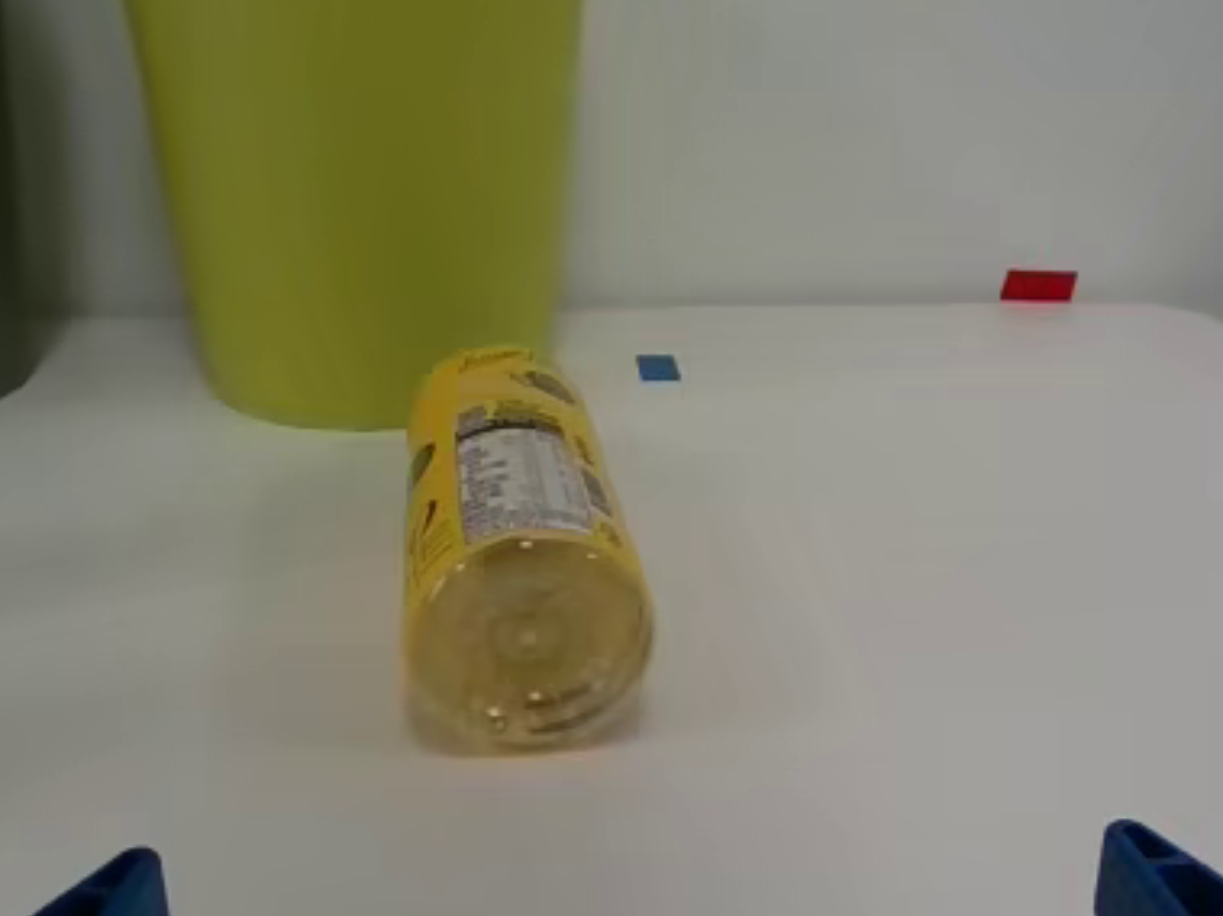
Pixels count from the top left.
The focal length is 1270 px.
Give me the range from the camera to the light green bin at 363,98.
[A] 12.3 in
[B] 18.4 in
B
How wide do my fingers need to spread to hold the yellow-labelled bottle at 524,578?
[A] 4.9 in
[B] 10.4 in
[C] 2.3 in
C
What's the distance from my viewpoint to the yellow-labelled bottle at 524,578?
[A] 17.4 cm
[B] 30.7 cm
B
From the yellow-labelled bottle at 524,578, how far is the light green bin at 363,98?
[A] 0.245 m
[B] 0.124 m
A
